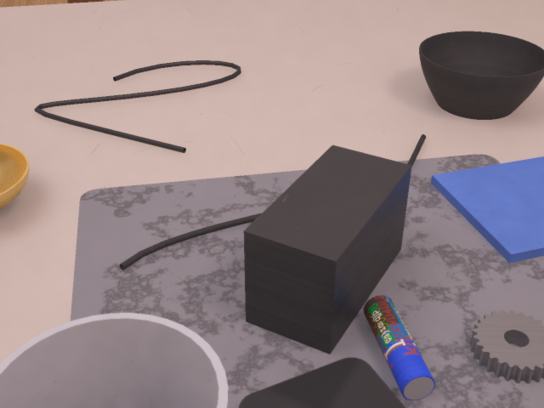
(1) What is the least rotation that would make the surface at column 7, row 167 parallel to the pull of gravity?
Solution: ~44 deg
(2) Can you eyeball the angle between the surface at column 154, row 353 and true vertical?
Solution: ~6 deg
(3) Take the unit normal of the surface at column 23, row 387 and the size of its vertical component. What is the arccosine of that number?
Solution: ~84 deg
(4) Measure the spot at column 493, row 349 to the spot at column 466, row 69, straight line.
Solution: ~15.7 inches
